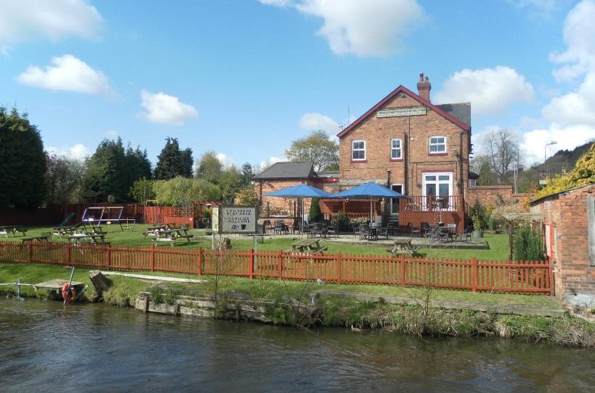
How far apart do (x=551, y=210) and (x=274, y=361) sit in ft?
24.5

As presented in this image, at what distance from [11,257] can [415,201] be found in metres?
19.6

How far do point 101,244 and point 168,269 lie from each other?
3569 mm

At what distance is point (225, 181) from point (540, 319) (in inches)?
1701

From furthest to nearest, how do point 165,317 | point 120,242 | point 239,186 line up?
point 239,186 → point 120,242 → point 165,317

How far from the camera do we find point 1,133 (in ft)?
112

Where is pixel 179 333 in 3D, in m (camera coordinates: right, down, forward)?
(-2.59, 3.00, 9.69)

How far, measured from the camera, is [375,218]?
74.7ft

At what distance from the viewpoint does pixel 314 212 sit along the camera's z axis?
26.2m

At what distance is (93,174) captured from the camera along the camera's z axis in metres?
45.8

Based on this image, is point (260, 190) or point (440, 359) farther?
point (260, 190)

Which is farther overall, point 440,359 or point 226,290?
point 226,290

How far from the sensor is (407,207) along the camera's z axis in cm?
2383

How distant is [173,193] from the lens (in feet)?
130

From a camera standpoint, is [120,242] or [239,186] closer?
[120,242]

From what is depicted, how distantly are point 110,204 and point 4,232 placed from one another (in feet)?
44.8

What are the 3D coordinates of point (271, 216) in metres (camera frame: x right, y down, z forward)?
(-1.65, 1.28, 28.20)

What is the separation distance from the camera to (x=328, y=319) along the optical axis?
1007 cm

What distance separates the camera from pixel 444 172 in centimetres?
2714

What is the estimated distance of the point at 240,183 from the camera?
48906mm

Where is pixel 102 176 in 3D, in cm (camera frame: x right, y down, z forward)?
(-2066, -212, 4678)

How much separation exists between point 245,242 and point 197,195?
22.3 metres

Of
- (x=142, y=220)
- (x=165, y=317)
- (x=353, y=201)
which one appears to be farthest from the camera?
(x=142, y=220)
